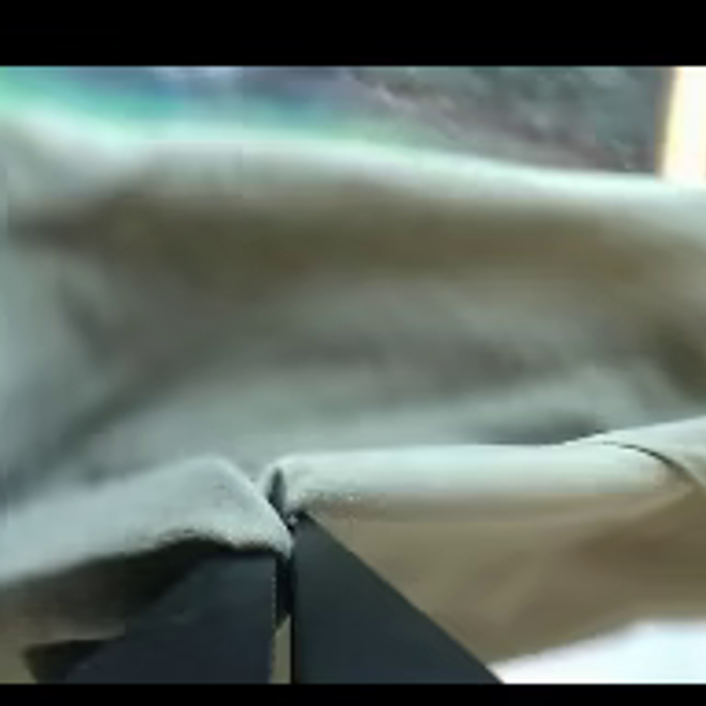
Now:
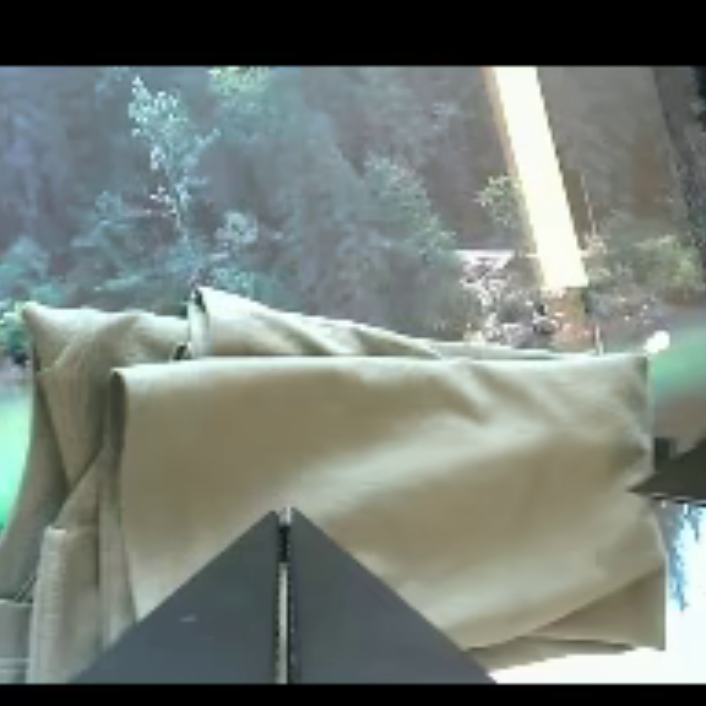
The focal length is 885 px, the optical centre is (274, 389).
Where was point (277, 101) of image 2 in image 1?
out of view
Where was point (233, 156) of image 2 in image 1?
out of view
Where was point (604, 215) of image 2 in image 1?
out of view
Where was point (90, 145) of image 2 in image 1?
out of view
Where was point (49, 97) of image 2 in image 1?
out of view
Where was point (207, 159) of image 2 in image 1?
out of view
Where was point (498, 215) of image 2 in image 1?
out of view
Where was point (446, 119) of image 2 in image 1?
out of view
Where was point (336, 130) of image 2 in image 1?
out of view
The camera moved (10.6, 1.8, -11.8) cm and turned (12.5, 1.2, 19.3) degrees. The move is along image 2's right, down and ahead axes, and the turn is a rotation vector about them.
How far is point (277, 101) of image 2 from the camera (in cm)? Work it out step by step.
Same point in image 1: out of view, so can't triangulate
Estimated depth ≈ 45.0 cm
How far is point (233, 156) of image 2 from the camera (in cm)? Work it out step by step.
Same point in image 1: out of view, so can't triangulate
Estimated depth ≈ 43.6 cm
